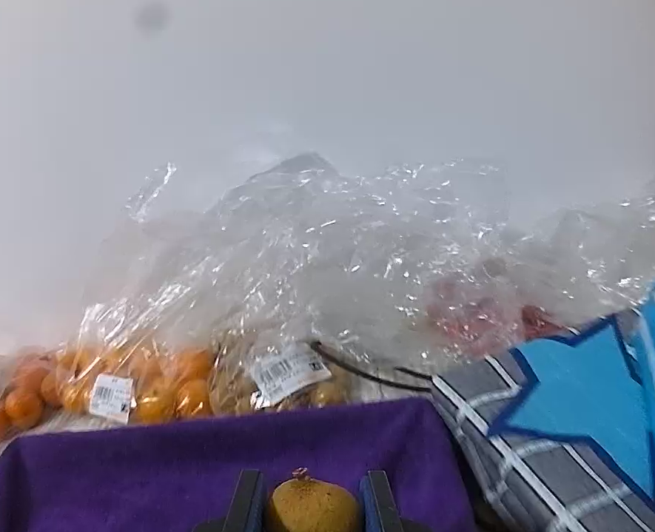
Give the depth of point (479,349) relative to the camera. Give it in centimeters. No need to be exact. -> I'd say 31 cm.
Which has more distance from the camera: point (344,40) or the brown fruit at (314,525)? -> Looks like point (344,40).
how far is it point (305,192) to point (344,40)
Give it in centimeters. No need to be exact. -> About 15 cm.
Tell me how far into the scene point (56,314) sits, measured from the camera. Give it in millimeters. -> Its depth is about 441 mm.
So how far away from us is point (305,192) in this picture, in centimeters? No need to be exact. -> 40 cm from the camera.
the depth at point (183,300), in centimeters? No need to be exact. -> About 40 cm from the camera.
